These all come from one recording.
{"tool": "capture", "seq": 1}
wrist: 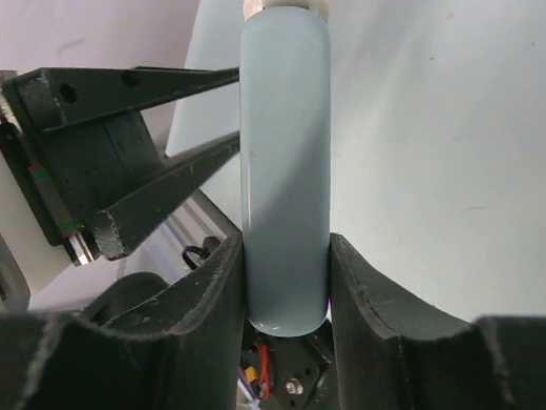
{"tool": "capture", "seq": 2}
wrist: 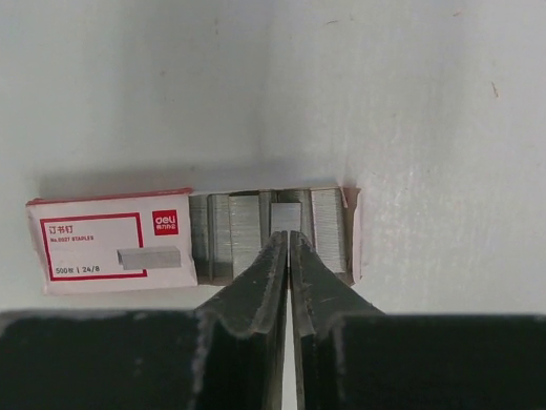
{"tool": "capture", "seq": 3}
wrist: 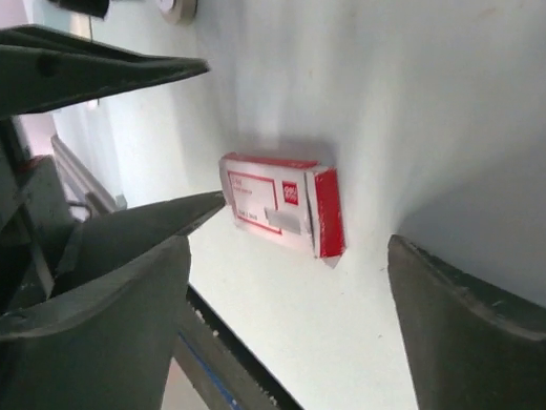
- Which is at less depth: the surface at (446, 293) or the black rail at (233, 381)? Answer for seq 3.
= surface at (446, 293)
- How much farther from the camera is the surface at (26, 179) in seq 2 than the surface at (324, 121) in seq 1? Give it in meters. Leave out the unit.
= 0.051
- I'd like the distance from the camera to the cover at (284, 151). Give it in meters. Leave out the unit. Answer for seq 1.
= 0.125
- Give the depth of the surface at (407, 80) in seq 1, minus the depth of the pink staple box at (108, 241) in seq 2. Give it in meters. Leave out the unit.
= 0.112
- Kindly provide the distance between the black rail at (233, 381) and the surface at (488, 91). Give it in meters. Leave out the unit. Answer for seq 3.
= 0.303
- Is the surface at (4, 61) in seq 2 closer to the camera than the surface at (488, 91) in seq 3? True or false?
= false
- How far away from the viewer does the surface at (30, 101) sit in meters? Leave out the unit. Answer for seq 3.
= 0.135
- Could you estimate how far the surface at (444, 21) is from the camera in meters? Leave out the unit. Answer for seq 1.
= 0.256
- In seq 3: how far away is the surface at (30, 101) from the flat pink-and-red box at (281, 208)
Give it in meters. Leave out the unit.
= 0.099
